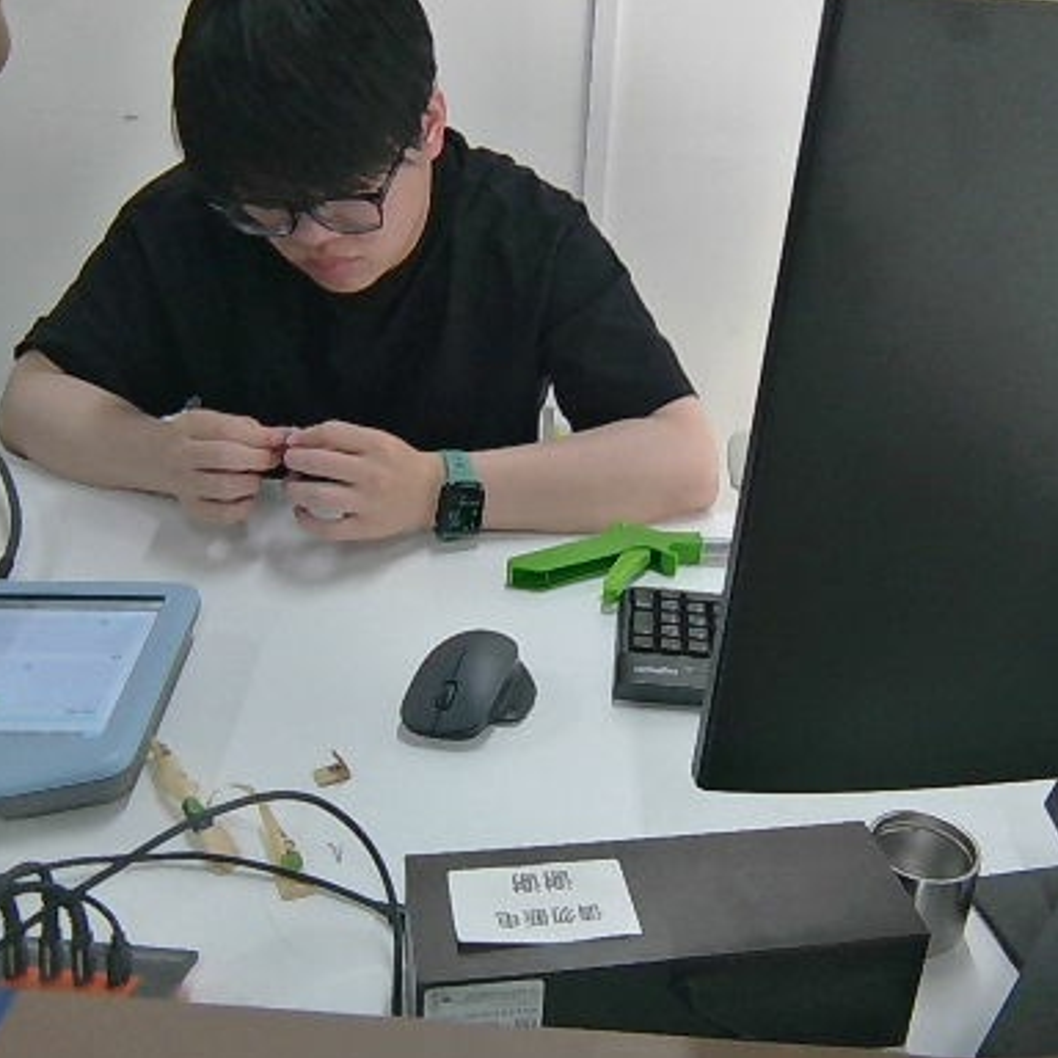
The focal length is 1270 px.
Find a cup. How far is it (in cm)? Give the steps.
Location: (935, 861)
Endpoints: (911, 811), (963, 927)
Span in the image = √((963 - 911)² + (927 - 811)²) = 127 px
Real span ≈ 6.4 cm
Distance from the camera = focal length × real span / span in the image = 1270 × 6.4 / 127 = 64.0 cm
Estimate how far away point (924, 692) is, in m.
0.523
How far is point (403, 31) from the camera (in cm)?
95.6
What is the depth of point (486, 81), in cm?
214.1
